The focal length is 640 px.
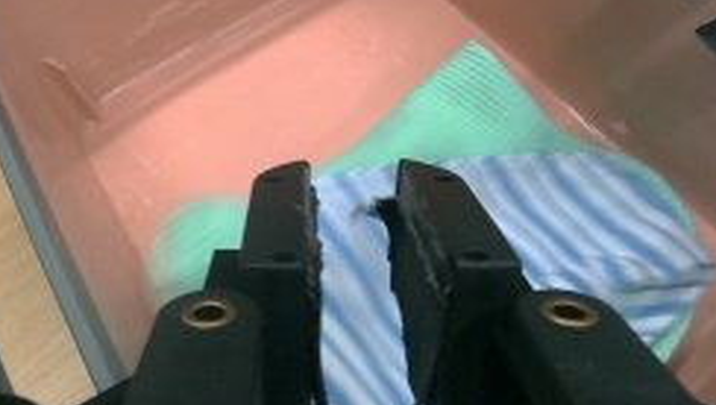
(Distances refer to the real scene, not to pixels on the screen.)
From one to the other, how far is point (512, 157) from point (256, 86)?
12.1 centimetres

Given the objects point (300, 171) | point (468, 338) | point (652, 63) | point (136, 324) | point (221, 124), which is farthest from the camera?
point (221, 124)

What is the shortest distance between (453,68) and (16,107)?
0.481 feet

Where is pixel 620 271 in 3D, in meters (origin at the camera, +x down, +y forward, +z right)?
(0.021, 0.194, 0.077)

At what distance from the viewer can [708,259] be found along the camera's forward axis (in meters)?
0.204

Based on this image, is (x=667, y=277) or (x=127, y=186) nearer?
(x=667, y=277)

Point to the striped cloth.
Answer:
[582,227]

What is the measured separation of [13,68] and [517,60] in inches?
7.78

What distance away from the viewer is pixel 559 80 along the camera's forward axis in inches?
10.24

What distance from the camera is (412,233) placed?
99 mm

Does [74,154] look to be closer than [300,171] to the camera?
No

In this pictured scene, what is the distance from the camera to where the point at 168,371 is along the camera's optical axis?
64 millimetres

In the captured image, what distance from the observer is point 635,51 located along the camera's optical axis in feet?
0.727

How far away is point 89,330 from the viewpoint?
13.3 cm

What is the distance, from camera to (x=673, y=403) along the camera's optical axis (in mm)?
61

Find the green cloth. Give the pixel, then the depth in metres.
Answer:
[465,107], 0.221 metres

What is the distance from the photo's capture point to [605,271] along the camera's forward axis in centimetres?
19.4

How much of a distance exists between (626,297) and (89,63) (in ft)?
0.731

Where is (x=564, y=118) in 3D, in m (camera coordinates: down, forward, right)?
(-0.032, 0.257, 0.080)
